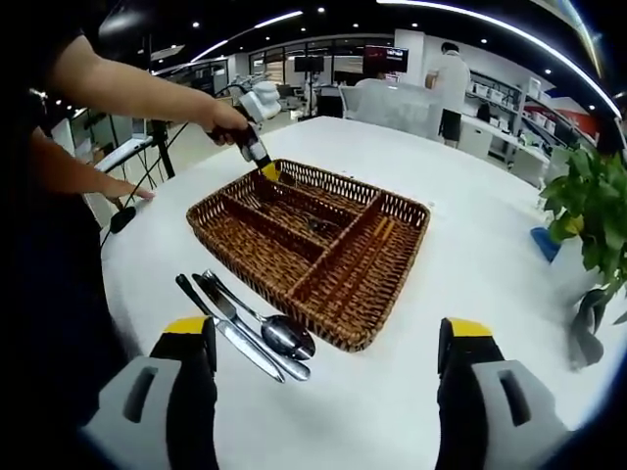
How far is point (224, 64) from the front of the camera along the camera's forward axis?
4.220 metres

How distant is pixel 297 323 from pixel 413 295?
0.163m

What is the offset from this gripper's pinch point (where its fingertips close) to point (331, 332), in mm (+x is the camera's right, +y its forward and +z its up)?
(-5, 60, -48)

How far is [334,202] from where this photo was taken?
0.405 metres

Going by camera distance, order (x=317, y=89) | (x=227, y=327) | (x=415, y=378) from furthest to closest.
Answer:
1. (x=317, y=89)
2. (x=227, y=327)
3. (x=415, y=378)

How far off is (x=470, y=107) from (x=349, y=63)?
3021mm

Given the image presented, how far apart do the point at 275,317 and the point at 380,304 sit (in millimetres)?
131

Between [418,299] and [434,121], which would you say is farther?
[434,121]

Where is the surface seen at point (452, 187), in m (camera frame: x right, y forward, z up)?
(0.356, 0.495, 0.114)

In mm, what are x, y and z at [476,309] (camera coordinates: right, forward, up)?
(237, 241, -128)

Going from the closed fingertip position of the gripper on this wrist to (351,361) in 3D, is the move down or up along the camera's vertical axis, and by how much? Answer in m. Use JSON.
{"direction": "down", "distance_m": 0.097}

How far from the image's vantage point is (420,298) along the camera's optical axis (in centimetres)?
25.8

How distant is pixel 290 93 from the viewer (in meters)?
4.280

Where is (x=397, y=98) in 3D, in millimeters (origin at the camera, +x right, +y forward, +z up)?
(373, 871, 671)

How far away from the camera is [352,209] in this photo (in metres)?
0.393

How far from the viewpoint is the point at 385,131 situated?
0.860 metres

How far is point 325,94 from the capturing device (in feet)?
12.376

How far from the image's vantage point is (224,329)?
218mm

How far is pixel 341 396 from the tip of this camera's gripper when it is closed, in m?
0.131

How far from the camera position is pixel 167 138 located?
61.6 centimetres

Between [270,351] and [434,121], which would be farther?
[434,121]

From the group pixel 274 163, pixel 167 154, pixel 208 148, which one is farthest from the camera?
pixel 208 148

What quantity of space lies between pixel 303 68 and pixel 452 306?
13.900ft

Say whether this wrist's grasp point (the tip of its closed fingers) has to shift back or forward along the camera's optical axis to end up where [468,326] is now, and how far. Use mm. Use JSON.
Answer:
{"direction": "back", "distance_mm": 49}

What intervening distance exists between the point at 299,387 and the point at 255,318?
0.340 feet

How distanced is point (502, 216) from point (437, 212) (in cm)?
24.0

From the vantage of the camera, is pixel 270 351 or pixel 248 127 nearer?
pixel 270 351
